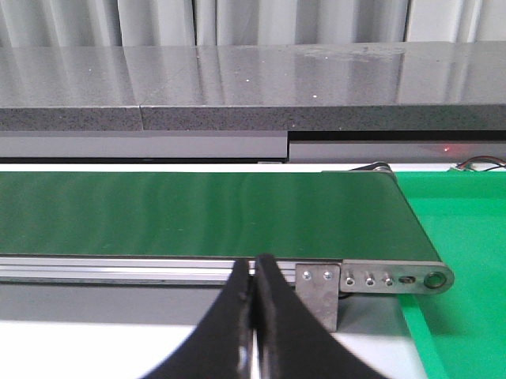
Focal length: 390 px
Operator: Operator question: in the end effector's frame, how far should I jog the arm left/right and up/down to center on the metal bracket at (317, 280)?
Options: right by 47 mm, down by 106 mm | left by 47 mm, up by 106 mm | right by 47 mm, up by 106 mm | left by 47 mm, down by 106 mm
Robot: right by 47 mm, down by 106 mm
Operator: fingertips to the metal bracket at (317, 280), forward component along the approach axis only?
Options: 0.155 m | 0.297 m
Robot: 0.155 m
